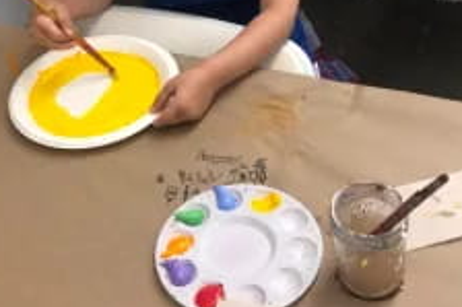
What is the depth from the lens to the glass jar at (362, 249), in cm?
64.3
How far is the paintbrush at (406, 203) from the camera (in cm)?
62.4
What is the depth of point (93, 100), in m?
0.925
